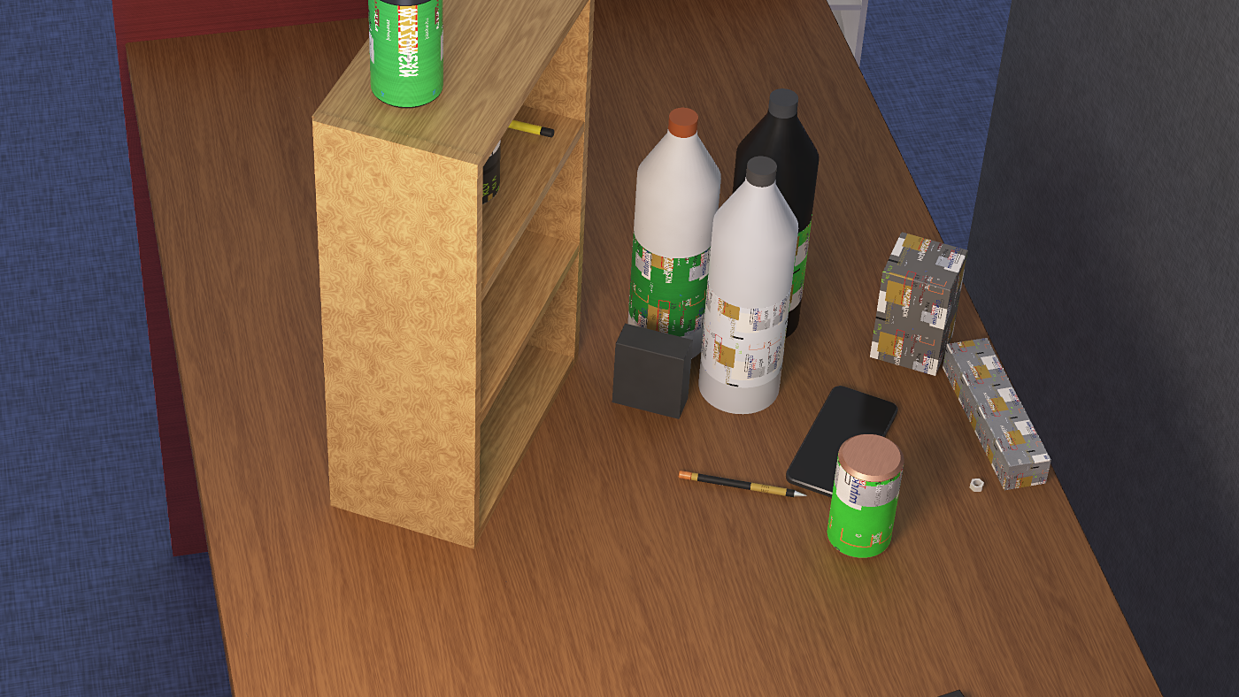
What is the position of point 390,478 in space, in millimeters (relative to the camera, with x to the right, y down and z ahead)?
(-230, 131, 2658)

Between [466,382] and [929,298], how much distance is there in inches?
22.52

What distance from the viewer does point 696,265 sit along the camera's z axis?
280.4cm

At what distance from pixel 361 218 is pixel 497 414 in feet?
1.431

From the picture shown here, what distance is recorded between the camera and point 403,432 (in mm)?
2606

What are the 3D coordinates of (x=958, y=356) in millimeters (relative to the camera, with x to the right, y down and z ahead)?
(369, 9, 2868)

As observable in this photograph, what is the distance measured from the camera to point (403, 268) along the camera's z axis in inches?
96.62

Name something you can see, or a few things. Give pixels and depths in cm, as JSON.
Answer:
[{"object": "box", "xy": [651, 371], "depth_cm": 279.6}, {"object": "can", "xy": [865, 495], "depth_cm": 263.1}]

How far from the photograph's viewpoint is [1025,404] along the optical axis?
3732mm

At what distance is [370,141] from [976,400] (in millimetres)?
795

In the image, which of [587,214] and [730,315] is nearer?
[730,315]

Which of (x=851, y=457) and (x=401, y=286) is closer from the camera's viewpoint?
(x=401, y=286)

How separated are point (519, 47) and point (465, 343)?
28.3cm

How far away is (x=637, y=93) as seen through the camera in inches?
127.46

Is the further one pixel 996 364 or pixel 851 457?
pixel 996 364

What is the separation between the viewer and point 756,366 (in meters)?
2.796

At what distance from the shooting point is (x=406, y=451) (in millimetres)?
2623

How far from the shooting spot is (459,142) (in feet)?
7.735
